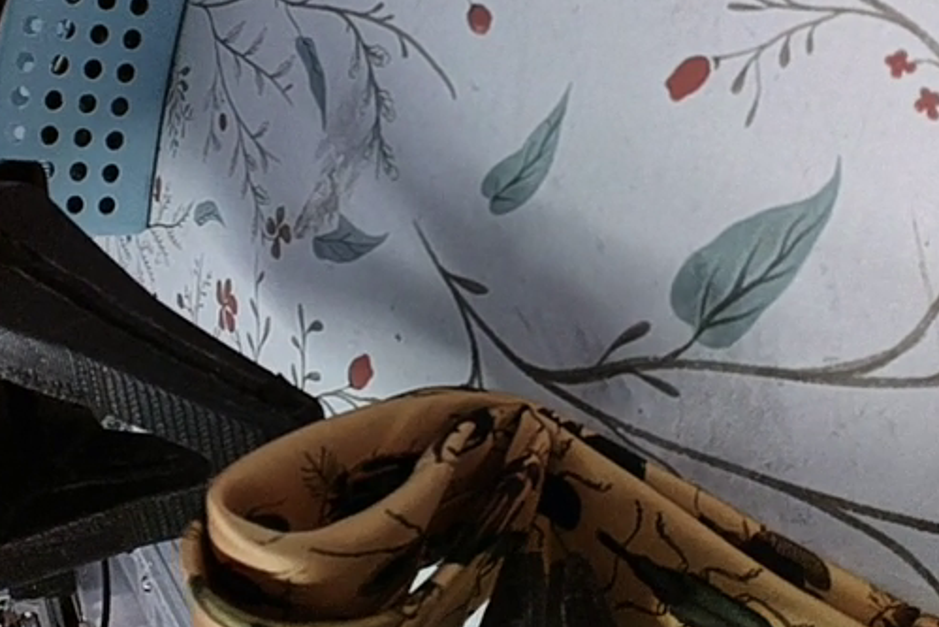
**Question:** How far across, left or right, is the fabric at (320, 533) from the jaws (inches)?
**Answer:** 1.1 in left

**Question:** how far is the fabric at (320, 533) off the gripper line vertically in the hand cam
Give it in inches.
**Answer:** 1.0 in up

**Question:** Guess how far the fabric at (320, 533) is from the lens. Give it in inches.
**Answer:** Around 2.7 in

